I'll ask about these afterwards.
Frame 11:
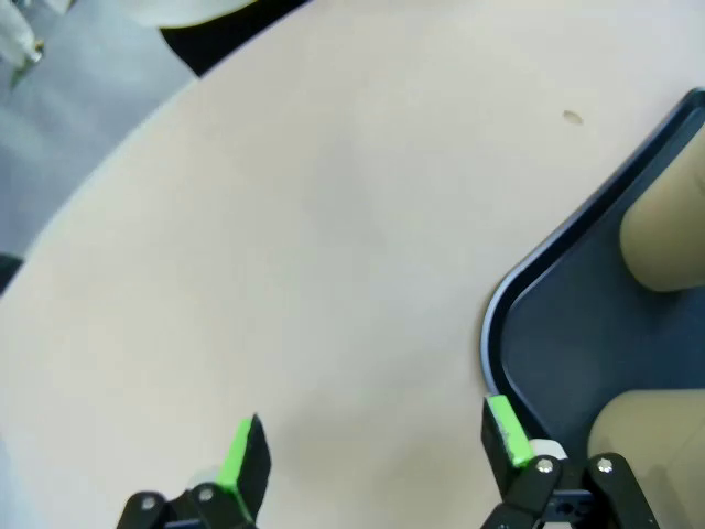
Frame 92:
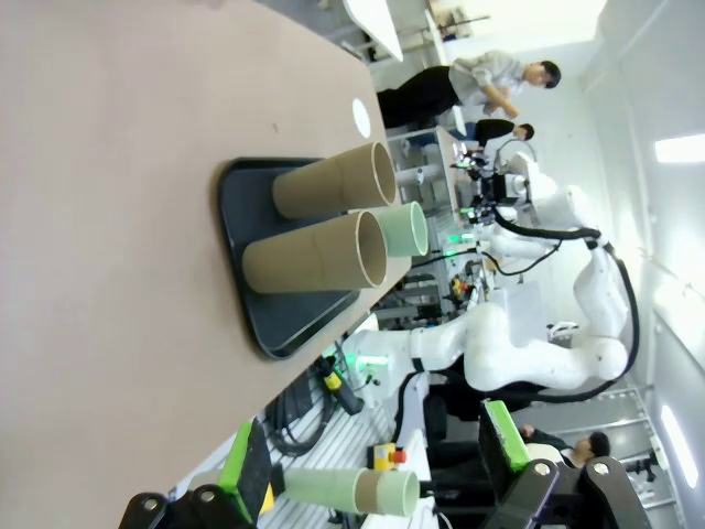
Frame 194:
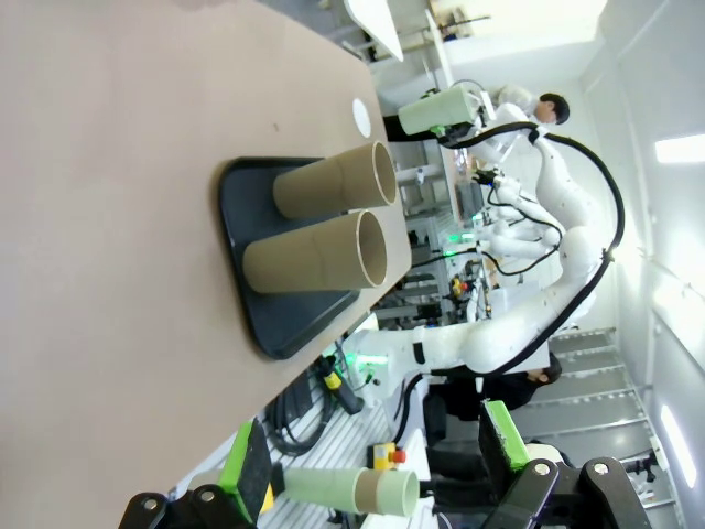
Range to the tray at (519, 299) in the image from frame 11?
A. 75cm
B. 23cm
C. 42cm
B
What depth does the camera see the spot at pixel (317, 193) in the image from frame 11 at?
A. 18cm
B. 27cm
B
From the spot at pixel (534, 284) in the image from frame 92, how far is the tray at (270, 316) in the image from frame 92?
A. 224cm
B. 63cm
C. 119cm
A
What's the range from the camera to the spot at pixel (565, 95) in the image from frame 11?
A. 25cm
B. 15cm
A
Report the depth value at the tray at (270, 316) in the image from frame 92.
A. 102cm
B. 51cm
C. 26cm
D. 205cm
B
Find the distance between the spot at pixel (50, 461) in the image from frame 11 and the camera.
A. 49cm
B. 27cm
B
